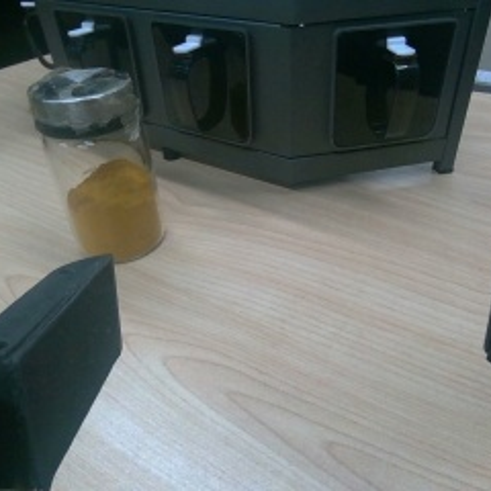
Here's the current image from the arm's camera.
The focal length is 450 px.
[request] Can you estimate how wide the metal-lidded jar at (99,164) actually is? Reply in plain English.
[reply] Roughly 0.054 m.
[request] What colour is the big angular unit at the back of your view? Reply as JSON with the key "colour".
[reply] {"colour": "black"}
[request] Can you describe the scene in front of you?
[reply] I see a light wood-grain table with a clear jar on the left, partly filled with a yellow-orange powder. Behind it stands a dark, angular rack whose compartments have dark glossy fronts with handles tipped in white. Dark parts of my gripper show at the left and right edges of the view.
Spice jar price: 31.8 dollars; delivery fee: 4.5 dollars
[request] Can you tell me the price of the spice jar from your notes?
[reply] 31.8 dollars
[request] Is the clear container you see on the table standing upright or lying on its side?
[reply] It is standing upright.
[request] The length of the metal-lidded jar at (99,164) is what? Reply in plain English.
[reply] Best guess, 0.118 m.
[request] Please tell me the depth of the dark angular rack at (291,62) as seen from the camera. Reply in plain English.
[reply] Roughly 0.284 m from the viewpoint.
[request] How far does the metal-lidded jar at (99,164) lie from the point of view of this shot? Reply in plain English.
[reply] It's roughly 0.248 m from the lens.
